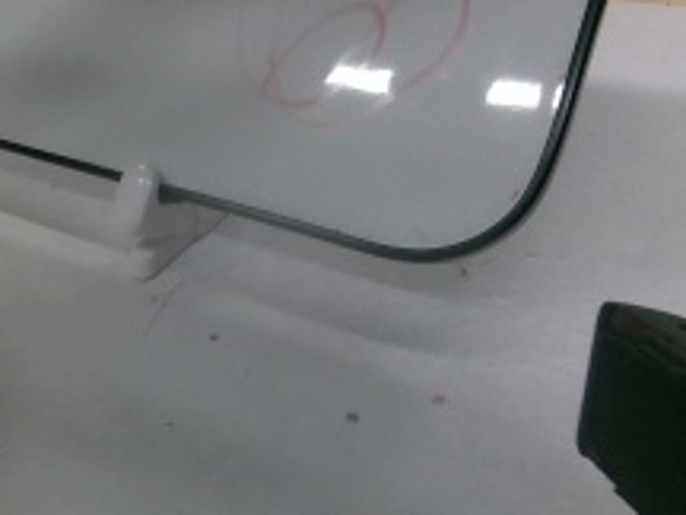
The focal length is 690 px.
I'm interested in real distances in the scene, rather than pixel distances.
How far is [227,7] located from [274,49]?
2.1 centimetres

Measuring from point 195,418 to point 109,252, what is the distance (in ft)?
0.250

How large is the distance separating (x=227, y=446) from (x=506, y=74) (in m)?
0.109

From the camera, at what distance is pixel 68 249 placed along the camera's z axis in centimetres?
22.0

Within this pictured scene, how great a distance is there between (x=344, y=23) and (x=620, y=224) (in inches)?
4.29

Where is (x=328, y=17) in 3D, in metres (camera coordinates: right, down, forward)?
(-0.005, -0.063, 0.186)

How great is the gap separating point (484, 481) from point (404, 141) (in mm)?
82

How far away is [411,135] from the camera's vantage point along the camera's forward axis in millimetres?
177

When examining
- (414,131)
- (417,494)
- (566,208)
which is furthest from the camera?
(566,208)

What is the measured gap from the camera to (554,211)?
239mm

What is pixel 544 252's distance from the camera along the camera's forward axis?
0.224 m

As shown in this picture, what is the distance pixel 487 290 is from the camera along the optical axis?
0.687 feet

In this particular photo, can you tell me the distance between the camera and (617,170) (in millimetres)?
255

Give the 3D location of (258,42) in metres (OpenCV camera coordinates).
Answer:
(-0.024, -0.059, 0.192)

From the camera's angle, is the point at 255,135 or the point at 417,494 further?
the point at 255,135

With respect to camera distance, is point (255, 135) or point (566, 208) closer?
point (255, 135)

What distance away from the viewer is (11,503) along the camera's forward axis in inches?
5.81

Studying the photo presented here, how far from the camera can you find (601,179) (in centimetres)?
25.1

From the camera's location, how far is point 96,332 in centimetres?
19.1

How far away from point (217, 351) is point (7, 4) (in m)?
0.143

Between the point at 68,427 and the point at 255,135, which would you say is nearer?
the point at 68,427

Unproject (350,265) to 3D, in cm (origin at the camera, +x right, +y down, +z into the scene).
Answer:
(0.2, 0.3, 21.5)

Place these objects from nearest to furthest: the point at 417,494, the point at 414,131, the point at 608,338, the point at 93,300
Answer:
the point at 608,338
the point at 417,494
the point at 414,131
the point at 93,300
